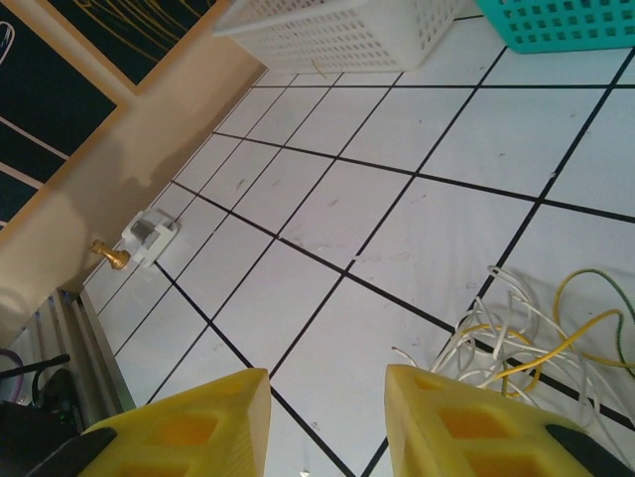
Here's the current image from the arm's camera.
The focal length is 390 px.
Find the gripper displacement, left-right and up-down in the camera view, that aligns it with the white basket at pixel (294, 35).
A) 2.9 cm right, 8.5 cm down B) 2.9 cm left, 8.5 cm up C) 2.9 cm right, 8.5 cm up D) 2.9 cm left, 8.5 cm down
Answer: B
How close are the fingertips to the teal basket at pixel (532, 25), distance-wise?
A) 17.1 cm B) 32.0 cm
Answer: B
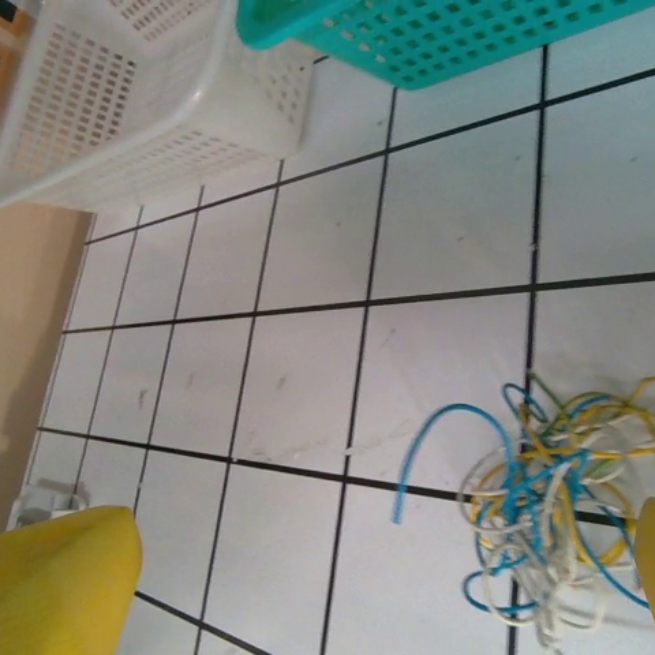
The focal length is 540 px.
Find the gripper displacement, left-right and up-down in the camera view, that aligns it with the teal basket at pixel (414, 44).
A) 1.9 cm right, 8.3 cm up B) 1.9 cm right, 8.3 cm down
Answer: A
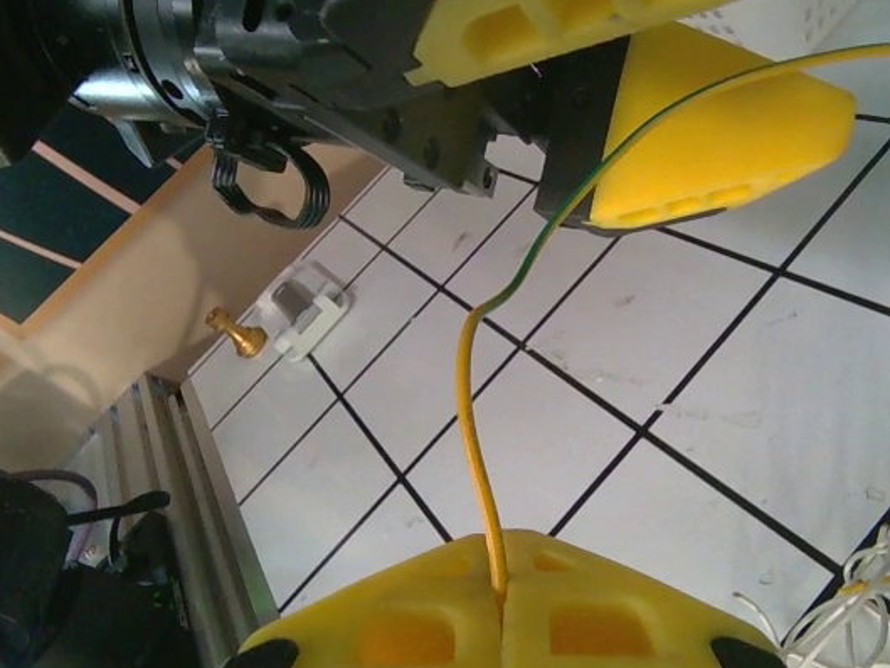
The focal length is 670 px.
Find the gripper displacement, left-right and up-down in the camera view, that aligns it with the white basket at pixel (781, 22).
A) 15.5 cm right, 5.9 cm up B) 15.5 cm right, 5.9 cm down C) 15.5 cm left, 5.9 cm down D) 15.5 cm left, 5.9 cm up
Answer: A
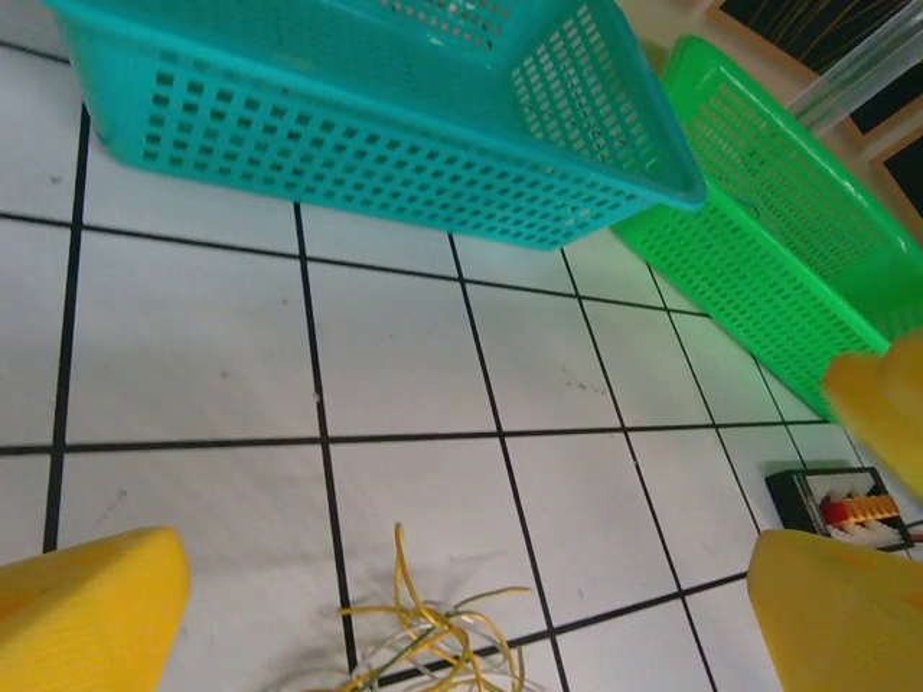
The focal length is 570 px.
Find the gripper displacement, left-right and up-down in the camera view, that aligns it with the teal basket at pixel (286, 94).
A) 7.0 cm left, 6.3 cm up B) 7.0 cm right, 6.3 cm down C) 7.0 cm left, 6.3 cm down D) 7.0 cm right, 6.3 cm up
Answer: A
